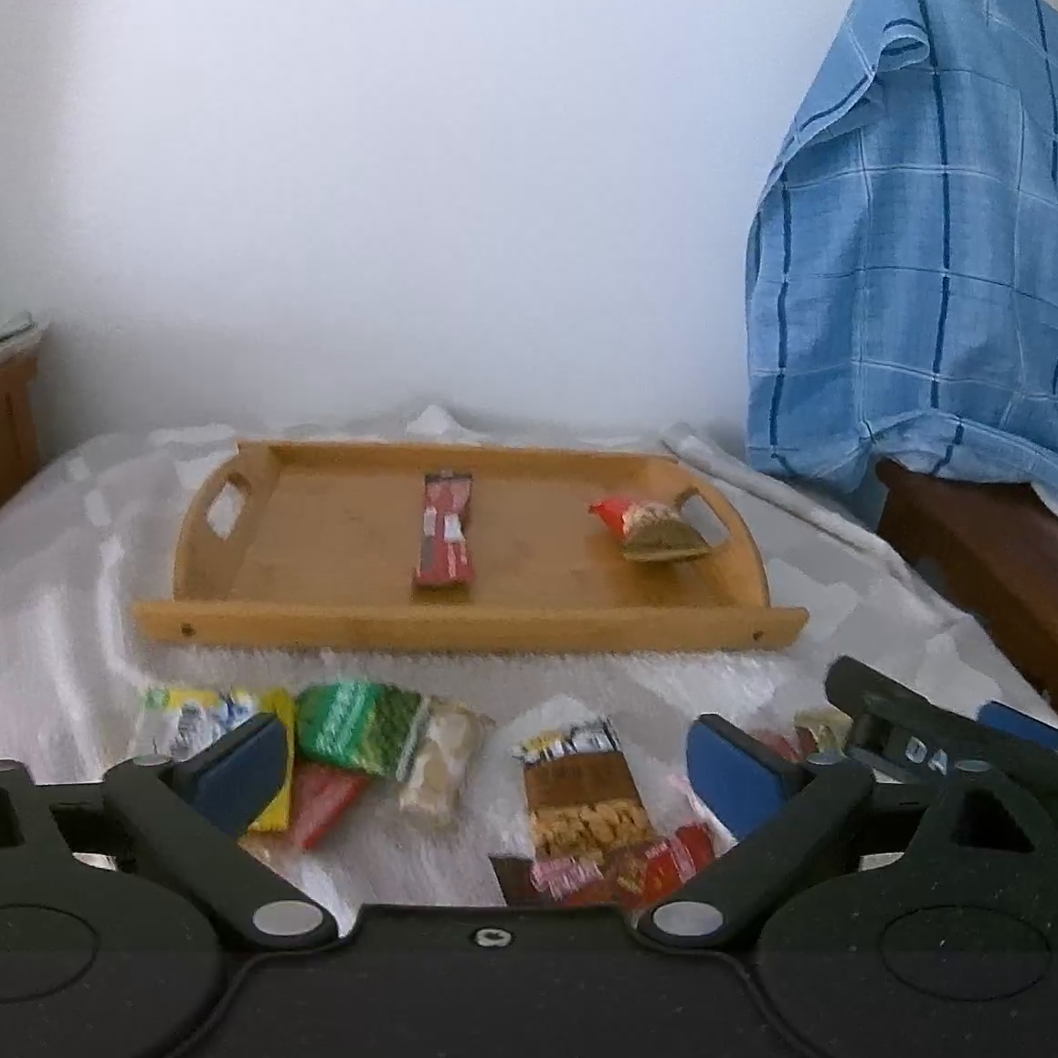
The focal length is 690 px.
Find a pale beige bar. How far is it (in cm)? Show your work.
Pixel: (445, 755)
Endpoints: (413, 754), (467, 774)
Span in pixels = sqrt((467 - 413)**2 + (774 - 754)**2) = 58 px
True span ~ 2.4 cm
Depth = focal length * true span / span in pixels = 690 * 2.4 / 58 = 28.6 cm
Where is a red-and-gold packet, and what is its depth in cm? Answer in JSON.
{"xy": [649, 529], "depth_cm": 41.9}
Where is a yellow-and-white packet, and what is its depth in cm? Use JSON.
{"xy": [196, 714], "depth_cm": 27.8}
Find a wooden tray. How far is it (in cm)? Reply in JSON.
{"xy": [460, 623], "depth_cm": 34.5}
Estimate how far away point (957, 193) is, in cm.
48.1
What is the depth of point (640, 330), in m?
0.719
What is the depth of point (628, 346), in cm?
72.7
